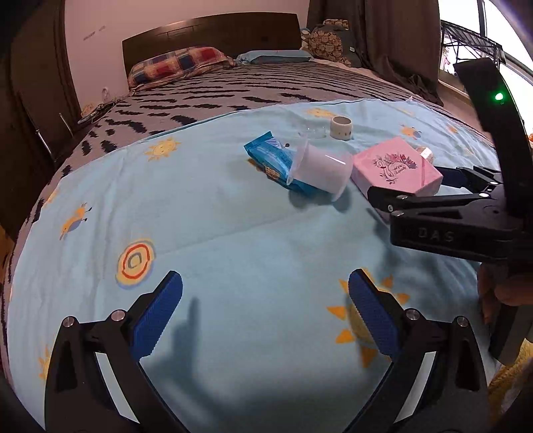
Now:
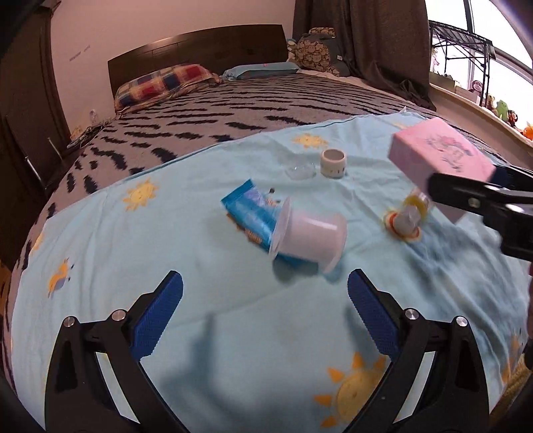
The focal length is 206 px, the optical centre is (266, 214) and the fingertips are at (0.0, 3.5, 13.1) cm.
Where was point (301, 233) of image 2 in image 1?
[316, 161]
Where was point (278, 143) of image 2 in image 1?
[291, 112]
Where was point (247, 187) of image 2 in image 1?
[267, 137]
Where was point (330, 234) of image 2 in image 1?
[340, 167]
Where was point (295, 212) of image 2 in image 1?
[310, 147]
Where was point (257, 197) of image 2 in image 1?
[275, 144]
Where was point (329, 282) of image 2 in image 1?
[338, 210]
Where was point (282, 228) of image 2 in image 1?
[298, 159]
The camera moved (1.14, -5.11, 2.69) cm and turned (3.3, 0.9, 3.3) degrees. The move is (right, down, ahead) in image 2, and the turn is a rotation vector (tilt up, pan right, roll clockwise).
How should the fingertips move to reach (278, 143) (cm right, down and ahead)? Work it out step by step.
Same point in image 1: (291, 112)
Lens distortion: too large to triangulate
Depth by eye ≈ 32.3 cm
Right of the camera ≈ 1.9 cm
Down from the camera ≈ -11.7 cm
From the fingertips = (right, down, depth) - fingertips = (1.9, -11.7, 32.3) - (0.0, 3.5, 13.1) = (1.9, -15.2, 19.2) cm
Between the fingers? no
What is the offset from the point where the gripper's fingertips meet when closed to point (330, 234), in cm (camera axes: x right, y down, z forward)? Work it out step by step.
Same point in image 1: (340, 167)
Lens distortion: too large to triangulate
Depth by eye ≈ 14.0 cm
Right of the camera ≈ 4.5 cm
Down from the camera ≈ 1.4 cm
From the fingertips = (right, down, depth) - fingertips = (4.5, 1.4, 14.0) - (0.0, 3.5, 13.1) = (4.5, -2.1, 0.9) cm
Between the fingers? maybe
